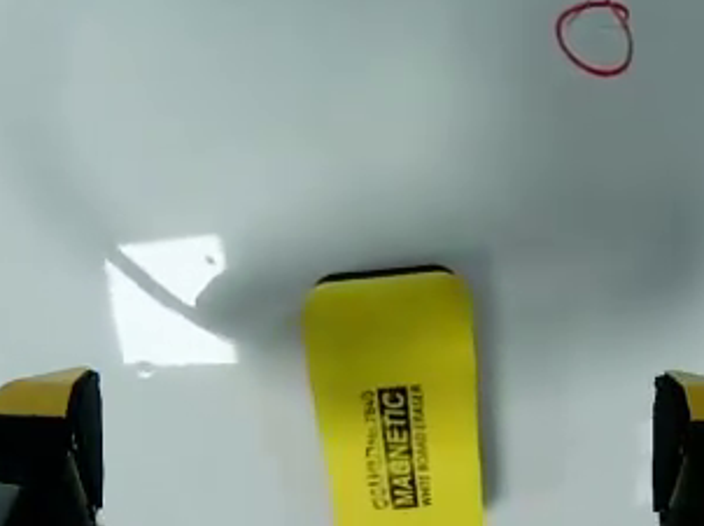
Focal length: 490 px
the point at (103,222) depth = 164 mm
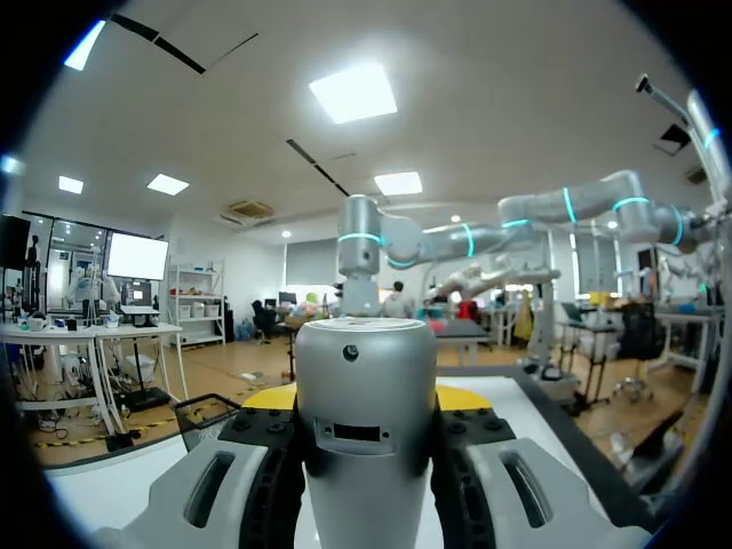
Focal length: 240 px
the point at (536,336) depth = 1818 mm
